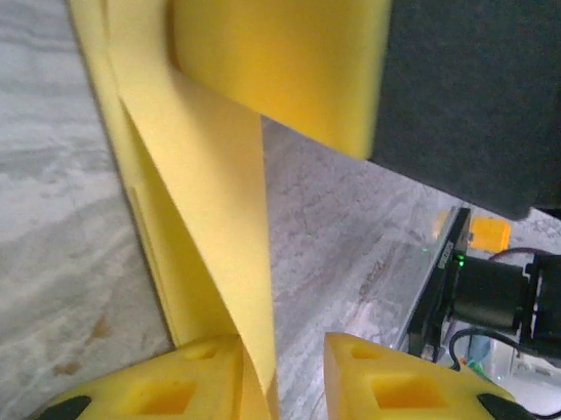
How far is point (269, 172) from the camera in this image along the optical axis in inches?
4.29

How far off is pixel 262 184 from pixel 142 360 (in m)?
0.049

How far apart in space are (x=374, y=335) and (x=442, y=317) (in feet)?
0.481

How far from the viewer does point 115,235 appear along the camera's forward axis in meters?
0.071

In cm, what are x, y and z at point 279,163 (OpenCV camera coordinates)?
(0.0, -1.3, 11.3)

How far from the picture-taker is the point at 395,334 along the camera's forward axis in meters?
0.271

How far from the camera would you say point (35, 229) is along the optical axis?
0.059 meters

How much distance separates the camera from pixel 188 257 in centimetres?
8.2

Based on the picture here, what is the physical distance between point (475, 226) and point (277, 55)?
532mm

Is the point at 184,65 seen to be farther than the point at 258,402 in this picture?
No

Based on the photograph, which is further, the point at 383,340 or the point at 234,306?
the point at 383,340

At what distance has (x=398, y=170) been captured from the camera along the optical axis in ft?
0.205

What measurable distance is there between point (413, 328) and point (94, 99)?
0.303m

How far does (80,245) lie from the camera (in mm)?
65

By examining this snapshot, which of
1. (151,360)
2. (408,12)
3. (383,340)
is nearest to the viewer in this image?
(408,12)

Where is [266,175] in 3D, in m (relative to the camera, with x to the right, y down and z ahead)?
(-0.004, -0.009, 0.108)

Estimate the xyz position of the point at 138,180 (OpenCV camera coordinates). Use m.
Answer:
(-0.025, -0.005, 0.072)

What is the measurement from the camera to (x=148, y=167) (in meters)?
0.072

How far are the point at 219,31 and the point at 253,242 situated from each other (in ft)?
0.168

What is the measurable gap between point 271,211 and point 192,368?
5.1 centimetres

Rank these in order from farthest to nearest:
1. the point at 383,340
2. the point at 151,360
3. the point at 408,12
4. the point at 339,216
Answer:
the point at 383,340 > the point at 339,216 > the point at 151,360 > the point at 408,12

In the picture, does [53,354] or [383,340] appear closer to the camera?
[53,354]

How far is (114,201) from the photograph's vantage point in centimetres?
6.9
